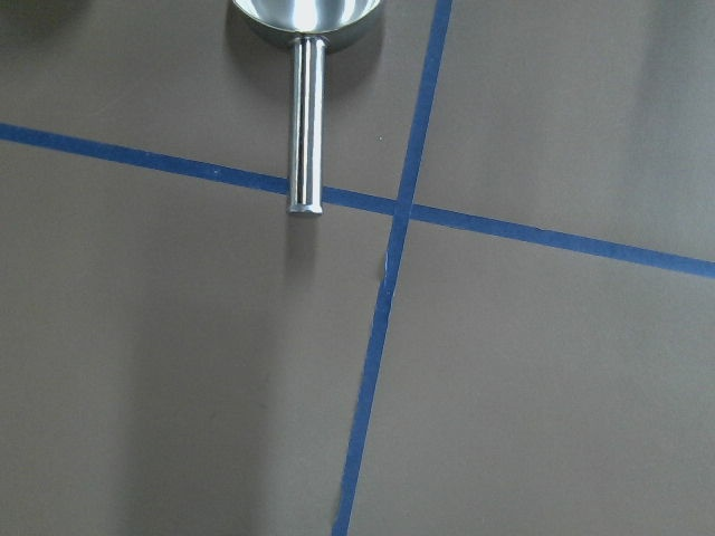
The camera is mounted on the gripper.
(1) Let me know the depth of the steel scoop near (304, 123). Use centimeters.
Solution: Approximately 27.0 cm.
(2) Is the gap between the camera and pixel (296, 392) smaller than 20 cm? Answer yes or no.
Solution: No.
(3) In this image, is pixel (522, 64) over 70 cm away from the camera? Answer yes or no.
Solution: No.
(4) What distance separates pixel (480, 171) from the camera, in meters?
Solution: Approximately 0.325 m.
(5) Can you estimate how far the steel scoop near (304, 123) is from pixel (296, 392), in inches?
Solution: Approximately 6.5 in.
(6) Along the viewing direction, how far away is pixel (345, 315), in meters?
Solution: Approximately 0.325 m.
